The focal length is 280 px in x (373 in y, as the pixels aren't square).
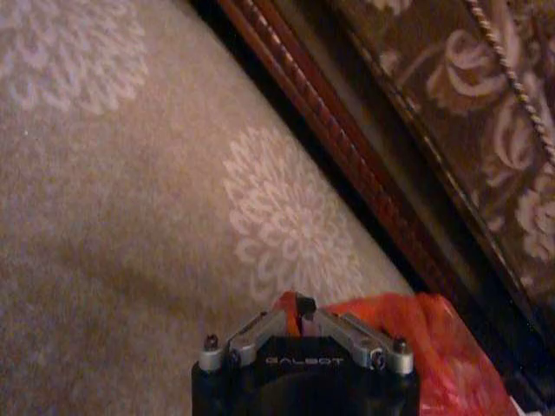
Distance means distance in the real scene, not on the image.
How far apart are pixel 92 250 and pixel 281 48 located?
0.468 m

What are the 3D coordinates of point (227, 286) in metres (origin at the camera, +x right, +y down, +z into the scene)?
(-0.083, 0.087, 0.430)

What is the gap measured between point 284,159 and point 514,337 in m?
0.908

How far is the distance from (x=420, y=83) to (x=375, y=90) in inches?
4.40

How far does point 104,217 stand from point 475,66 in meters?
0.635

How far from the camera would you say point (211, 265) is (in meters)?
0.423

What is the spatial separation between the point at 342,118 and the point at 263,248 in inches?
12.72

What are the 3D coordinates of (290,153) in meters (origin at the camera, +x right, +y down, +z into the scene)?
(0.023, -0.109, 0.724)

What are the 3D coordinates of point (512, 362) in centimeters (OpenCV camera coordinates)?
(81.3, 40.3, 98.6)

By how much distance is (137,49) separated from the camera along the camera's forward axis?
483 mm

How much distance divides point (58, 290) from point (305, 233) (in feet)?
1.483

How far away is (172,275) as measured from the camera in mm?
374

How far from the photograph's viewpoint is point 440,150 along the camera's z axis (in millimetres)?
587

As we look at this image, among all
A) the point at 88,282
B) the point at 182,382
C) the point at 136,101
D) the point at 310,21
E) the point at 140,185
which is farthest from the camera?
the point at 310,21

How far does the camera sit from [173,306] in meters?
0.359

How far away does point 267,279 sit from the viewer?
0.496 m

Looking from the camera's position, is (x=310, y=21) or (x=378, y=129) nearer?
(x=310, y=21)

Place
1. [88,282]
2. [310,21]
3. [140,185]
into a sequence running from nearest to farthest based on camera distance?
[88,282] → [140,185] → [310,21]

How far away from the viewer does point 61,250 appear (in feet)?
0.967

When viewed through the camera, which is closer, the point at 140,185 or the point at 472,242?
the point at 140,185

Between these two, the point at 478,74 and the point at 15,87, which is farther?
the point at 478,74

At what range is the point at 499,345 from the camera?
3.154 feet

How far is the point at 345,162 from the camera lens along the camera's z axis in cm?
71.9
